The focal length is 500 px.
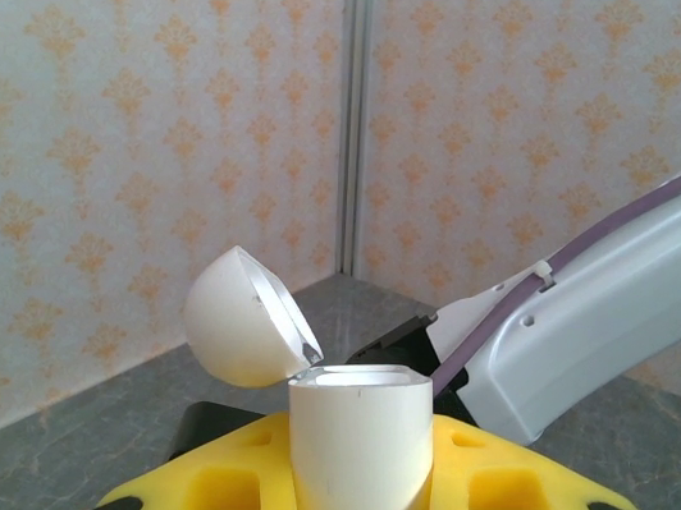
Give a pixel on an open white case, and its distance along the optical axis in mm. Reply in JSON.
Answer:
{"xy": [360, 436], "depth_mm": 64}

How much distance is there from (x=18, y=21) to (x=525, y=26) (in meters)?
0.623

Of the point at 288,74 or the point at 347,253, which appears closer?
the point at 288,74

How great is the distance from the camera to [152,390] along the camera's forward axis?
2.070 ft

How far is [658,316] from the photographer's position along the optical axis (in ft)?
0.670

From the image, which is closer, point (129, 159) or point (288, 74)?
point (129, 159)

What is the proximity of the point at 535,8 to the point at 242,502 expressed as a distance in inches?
30.86

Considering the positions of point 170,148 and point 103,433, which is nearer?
point 103,433

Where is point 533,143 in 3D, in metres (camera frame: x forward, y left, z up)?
(0.743, -0.288, 0.166)

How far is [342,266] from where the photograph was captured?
101.9 centimetres

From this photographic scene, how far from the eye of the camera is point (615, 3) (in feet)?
2.078

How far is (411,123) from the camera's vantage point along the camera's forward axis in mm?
862

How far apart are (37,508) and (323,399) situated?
1.742ft

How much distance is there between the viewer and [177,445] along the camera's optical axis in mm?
238

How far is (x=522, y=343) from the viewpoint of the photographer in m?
0.207

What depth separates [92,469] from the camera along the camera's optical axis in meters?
0.509

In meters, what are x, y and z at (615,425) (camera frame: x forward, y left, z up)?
(0.592, -0.332, -0.206)

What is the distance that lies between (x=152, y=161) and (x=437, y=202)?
464mm
